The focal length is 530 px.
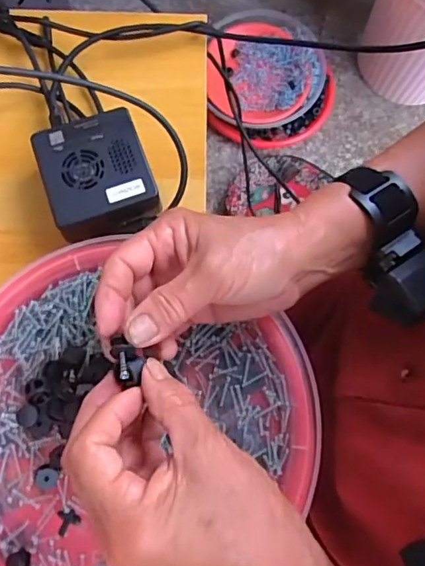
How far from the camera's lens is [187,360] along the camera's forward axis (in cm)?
36.1

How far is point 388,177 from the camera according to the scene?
0.320 meters

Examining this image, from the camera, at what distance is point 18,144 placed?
1.354ft

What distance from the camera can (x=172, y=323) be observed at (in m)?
0.281

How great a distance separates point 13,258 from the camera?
0.399m

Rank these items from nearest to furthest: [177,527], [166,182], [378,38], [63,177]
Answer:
[177,527]
[63,177]
[166,182]
[378,38]

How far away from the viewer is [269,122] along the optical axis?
910mm

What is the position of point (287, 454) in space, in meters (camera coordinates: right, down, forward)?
(0.048, 0.106, 0.347)

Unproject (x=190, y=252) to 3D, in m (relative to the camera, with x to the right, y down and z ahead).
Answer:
(-0.012, -0.018, 0.293)

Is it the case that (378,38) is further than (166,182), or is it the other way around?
(378,38)

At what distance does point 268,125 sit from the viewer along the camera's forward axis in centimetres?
91.0

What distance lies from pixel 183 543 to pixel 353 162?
849 millimetres

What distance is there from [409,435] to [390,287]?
8.4cm

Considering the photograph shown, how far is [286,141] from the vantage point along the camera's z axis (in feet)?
3.129

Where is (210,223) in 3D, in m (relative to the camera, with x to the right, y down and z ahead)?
(-0.001, -0.035, 0.294)

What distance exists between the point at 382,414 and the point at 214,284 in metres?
0.139

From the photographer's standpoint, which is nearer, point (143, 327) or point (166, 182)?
point (143, 327)

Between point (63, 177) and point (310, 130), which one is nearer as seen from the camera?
point (63, 177)

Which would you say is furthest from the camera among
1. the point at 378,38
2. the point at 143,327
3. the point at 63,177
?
the point at 378,38

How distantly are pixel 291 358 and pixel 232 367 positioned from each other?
0.130 ft

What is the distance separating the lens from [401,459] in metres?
0.308

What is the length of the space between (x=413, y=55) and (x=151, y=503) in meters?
0.893

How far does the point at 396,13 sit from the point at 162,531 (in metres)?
0.870
